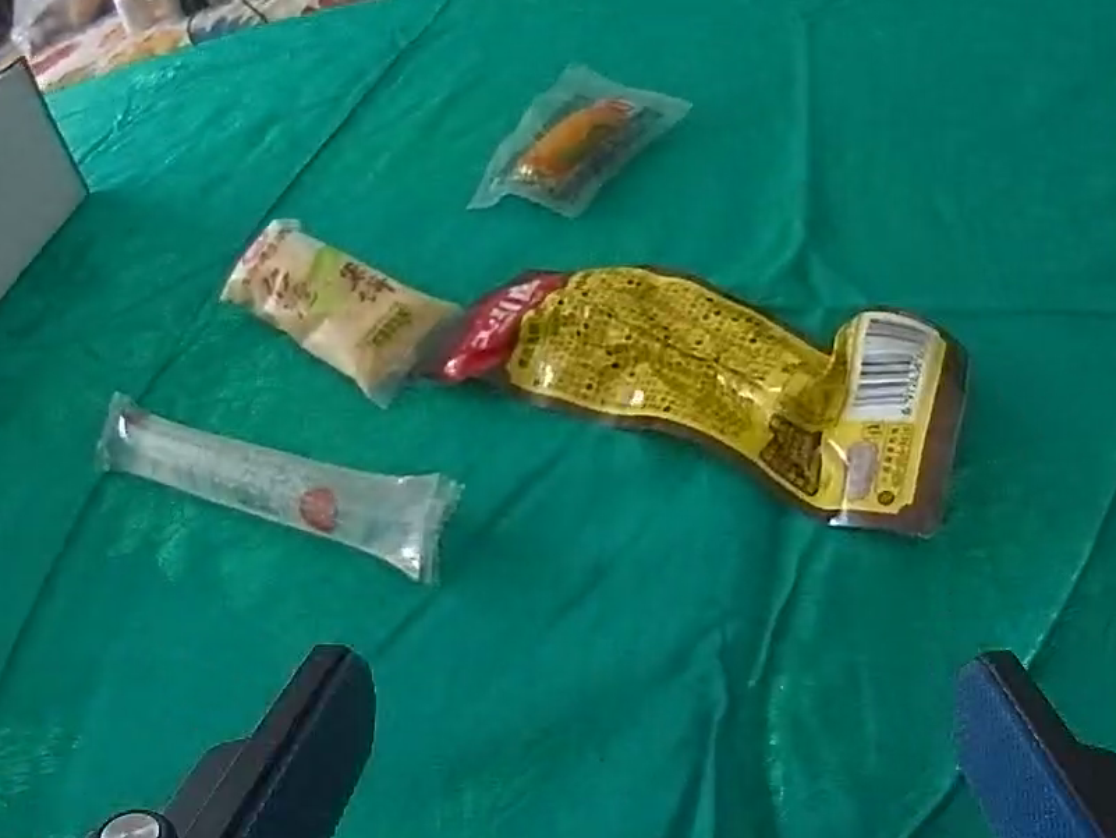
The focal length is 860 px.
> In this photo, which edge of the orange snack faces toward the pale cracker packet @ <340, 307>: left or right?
left
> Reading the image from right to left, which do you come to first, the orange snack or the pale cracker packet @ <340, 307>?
the orange snack
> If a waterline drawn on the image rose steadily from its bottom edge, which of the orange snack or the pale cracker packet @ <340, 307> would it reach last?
the orange snack
